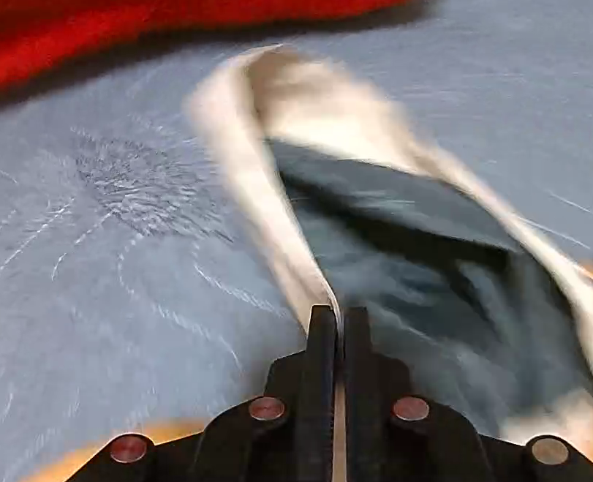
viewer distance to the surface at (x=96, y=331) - 10.7 in
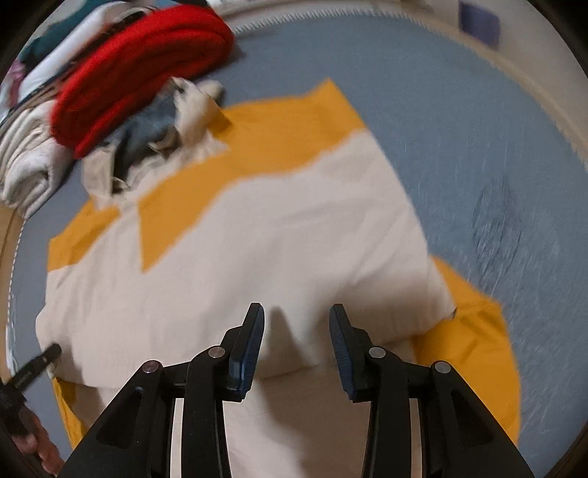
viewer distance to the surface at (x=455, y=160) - 7.9 in
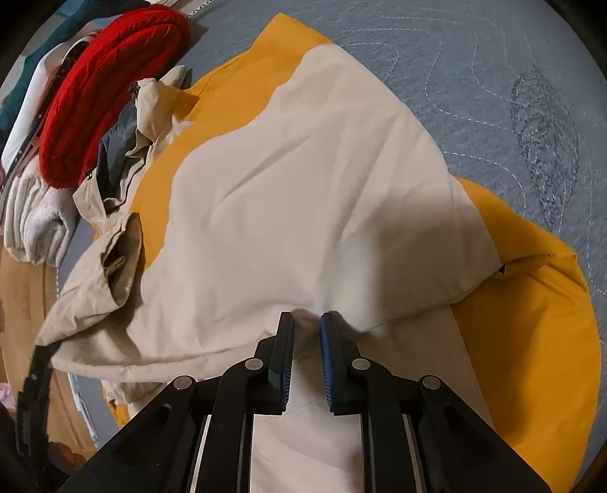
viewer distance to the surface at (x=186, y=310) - 5.3 in
